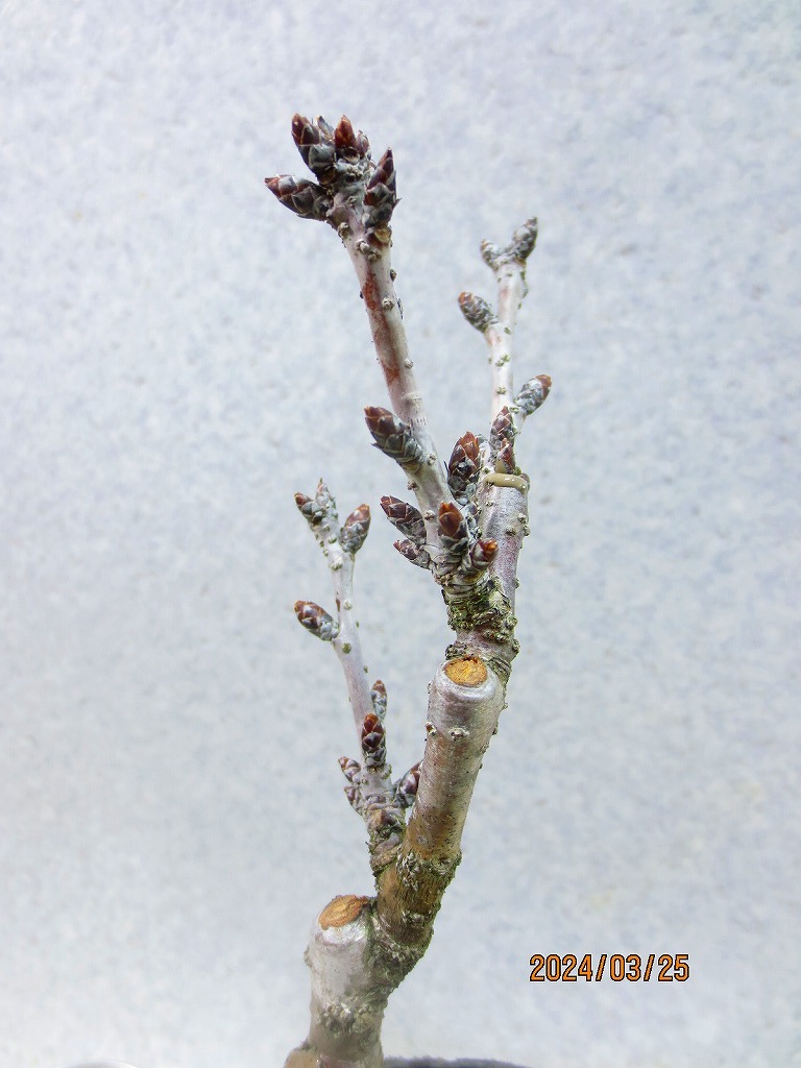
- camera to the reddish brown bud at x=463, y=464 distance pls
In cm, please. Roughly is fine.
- Roughly 13 centimeters from the viewpoint.
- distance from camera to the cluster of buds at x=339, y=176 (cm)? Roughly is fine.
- Close to 11 centimeters.
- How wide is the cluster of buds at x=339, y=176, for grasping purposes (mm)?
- Something like 12 millimeters.
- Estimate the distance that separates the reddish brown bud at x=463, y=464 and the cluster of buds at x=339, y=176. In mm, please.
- Somewhere around 35 millimeters.
